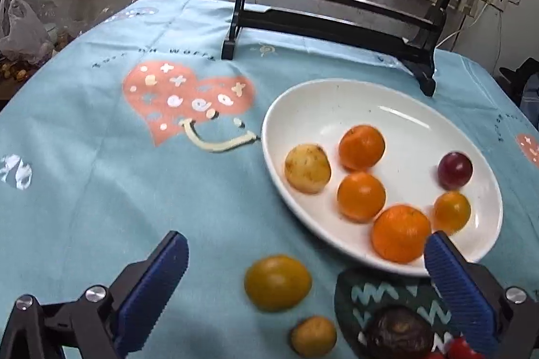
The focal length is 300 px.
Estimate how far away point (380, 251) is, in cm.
20.0
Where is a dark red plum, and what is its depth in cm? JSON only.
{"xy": [454, 170], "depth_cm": 27.5}
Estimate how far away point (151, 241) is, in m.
0.180
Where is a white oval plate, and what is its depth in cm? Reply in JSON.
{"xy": [401, 103], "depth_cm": 36.8}
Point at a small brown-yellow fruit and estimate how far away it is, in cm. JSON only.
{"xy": [312, 335], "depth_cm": 14.8}
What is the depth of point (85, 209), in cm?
17.6
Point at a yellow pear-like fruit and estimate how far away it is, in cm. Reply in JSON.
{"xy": [306, 168], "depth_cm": 22.7}
